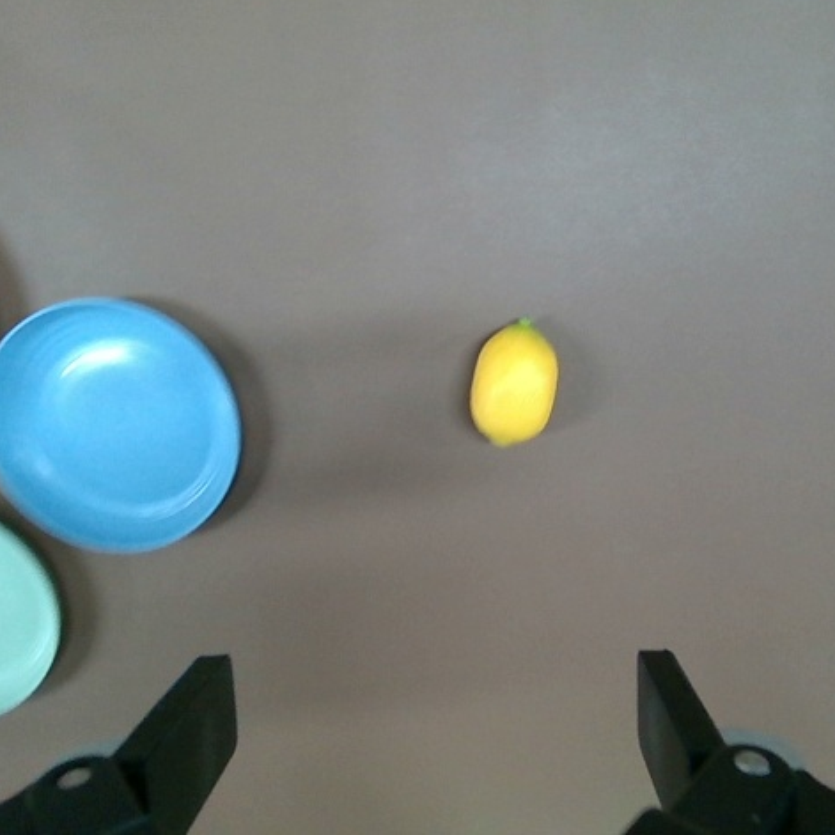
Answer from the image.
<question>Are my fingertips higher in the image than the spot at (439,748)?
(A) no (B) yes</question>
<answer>B</answer>
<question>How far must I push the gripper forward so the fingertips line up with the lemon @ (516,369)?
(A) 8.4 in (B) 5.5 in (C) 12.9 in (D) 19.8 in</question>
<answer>C</answer>
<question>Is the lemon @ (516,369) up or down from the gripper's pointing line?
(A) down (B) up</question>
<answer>B</answer>
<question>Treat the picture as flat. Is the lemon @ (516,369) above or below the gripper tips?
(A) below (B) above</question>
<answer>B</answer>
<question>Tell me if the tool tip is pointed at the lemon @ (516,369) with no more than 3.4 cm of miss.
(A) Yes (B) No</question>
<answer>B</answer>
